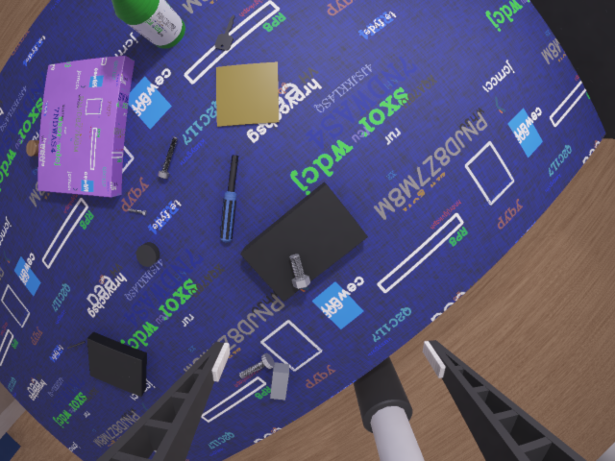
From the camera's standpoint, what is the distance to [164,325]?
17.76 inches

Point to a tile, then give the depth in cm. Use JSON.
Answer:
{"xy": [247, 94], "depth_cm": 38.0}

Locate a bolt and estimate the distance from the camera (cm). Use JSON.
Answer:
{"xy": [299, 273], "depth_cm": 38.5}

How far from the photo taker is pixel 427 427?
57.14 inches

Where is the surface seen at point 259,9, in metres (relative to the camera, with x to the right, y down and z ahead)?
(-0.063, -0.294, 0.358)

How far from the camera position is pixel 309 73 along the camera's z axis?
380mm

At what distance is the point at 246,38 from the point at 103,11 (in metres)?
0.24

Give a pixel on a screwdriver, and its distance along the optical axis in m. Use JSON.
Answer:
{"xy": [229, 204], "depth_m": 0.398}

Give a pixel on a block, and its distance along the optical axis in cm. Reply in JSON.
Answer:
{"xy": [280, 380], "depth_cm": 44.9}

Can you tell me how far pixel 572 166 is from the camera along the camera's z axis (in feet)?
1.36

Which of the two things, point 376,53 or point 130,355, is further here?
point 130,355

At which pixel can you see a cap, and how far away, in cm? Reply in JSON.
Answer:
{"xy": [147, 254], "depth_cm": 41.1}

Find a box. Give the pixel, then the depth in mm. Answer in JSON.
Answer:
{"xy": [305, 237], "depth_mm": 390}

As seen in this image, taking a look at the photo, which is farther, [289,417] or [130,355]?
[289,417]

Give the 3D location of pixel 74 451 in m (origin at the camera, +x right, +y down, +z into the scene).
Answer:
(-0.592, 0.562, 0.533)

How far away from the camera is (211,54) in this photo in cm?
37.0

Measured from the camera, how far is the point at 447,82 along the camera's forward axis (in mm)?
385

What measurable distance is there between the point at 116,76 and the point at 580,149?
73.0 cm

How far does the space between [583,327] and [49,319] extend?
234.8 cm

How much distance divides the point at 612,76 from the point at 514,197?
0.924 ft

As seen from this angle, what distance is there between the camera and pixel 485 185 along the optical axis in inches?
16.48

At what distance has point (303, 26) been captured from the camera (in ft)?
1.20
